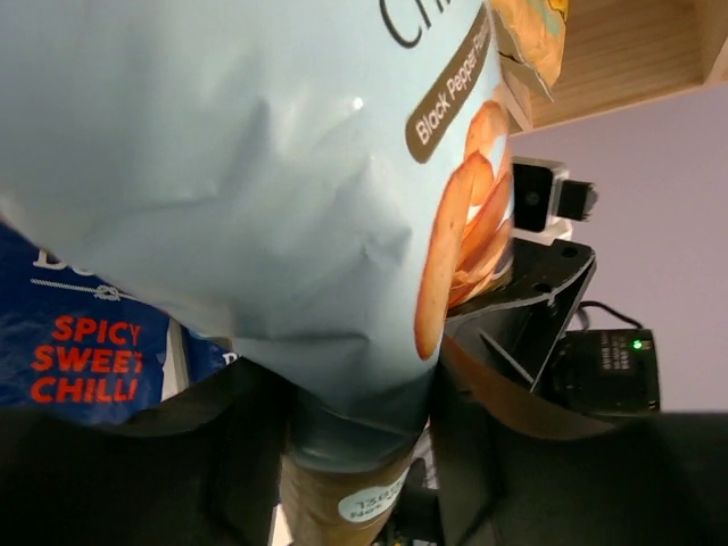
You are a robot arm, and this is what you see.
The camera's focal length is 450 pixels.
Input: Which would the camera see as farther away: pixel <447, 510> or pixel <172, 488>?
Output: pixel <447, 510>
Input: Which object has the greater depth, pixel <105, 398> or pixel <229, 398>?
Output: pixel <105, 398>
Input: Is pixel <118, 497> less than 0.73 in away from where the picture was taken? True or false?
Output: false
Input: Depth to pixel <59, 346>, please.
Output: 9.3 in
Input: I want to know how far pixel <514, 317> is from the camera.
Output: 8.4 in
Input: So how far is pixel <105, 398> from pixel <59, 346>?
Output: 1.6 in
